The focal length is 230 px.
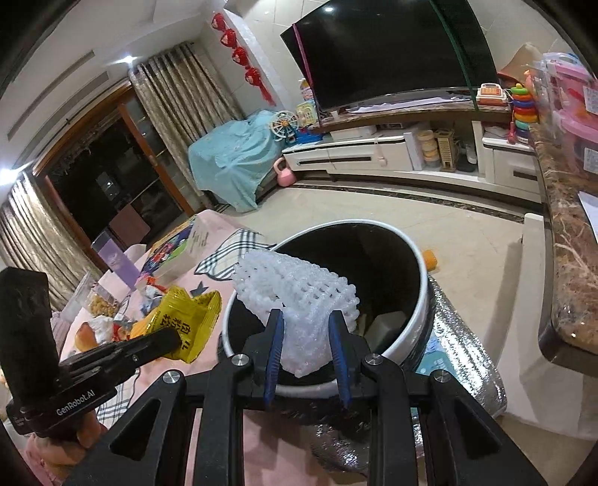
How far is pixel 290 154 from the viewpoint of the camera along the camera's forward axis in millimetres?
1762

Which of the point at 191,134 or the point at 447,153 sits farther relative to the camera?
the point at 191,134

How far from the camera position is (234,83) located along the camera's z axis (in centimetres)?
205.4

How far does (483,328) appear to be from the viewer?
0.49 m

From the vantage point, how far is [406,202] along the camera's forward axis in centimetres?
109.4

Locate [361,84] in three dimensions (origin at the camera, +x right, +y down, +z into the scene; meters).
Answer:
(0.340, -1.008, 1.040)

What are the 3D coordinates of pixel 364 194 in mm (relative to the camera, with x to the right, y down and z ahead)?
(367, -381, 1335)

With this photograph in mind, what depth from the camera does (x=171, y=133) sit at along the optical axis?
202.5 centimetres

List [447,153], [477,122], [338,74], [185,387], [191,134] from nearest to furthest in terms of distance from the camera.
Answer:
1. [185,387]
2. [477,122]
3. [447,153]
4. [338,74]
5. [191,134]

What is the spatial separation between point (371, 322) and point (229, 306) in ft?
0.61

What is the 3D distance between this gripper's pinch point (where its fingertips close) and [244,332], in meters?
0.12

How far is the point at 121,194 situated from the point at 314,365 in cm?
394.2

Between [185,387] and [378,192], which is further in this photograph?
[378,192]

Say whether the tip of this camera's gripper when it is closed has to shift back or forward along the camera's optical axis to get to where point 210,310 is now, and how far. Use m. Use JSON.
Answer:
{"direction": "forward", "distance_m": 0.037}

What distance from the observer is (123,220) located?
2917 mm

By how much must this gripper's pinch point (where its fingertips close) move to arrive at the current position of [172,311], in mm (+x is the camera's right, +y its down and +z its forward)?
(-99, 4, 19)

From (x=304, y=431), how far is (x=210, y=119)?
117.44 inches

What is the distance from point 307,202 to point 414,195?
75.6 centimetres

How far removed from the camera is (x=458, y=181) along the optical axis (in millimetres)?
871

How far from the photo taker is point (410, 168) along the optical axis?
105.9 centimetres

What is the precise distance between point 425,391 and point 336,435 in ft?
0.42

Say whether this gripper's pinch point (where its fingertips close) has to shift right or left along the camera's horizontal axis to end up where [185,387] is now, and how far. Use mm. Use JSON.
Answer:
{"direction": "left", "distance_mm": 42}

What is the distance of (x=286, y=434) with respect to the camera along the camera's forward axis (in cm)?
15.2

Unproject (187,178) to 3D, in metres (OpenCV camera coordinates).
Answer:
(-1.336, -0.902, 2.287)

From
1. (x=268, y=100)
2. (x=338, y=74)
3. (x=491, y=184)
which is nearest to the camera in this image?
(x=491, y=184)

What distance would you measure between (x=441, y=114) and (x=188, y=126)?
254.2 centimetres
